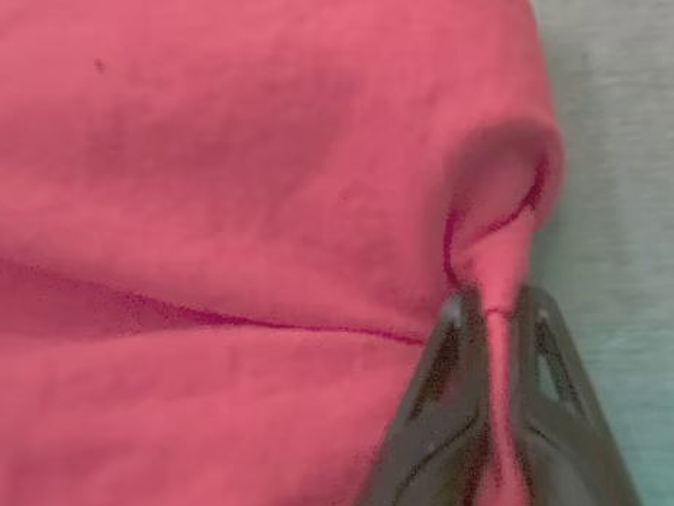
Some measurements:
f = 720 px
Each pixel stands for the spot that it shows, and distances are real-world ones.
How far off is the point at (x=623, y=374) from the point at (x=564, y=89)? 2.4 in
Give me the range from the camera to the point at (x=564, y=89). 5.2 in
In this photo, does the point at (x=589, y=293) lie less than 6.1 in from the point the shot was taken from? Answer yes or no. yes
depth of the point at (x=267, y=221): 4.4 in
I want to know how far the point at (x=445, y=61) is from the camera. 4.3 in
